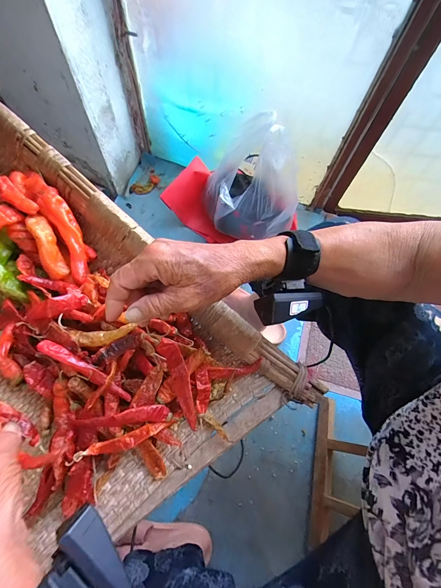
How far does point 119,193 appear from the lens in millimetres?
962

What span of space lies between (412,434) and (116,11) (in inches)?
40.37

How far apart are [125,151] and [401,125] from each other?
0.794m

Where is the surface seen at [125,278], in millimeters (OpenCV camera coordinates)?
(-79, -13, 229)

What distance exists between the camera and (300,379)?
32.0 cm

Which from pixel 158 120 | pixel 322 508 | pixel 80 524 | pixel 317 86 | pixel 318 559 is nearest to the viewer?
pixel 80 524

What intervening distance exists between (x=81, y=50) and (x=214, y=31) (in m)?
0.336

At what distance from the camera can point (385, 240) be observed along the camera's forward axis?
27.5 centimetres

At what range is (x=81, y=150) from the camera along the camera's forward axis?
828 millimetres

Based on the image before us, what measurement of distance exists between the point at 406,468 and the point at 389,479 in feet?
0.073

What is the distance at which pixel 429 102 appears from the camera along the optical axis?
1.872 feet

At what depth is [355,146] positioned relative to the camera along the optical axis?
734mm

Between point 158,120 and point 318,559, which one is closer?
point 318,559

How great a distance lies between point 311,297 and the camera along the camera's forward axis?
28.6cm

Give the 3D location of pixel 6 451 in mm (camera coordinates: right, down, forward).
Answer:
(-174, 128, 224)

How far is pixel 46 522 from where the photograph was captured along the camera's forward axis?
279mm

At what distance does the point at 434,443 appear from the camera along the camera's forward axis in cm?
26.2

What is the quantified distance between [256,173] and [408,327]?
0.459 m

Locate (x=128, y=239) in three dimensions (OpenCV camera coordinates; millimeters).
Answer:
(-115, -68, 344)

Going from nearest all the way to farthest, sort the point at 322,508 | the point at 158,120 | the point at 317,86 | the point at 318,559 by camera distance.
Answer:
the point at 318,559
the point at 322,508
the point at 317,86
the point at 158,120

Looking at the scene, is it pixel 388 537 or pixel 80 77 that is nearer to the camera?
pixel 388 537

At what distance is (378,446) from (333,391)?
0.438 metres

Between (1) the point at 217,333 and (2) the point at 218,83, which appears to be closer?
(1) the point at 217,333
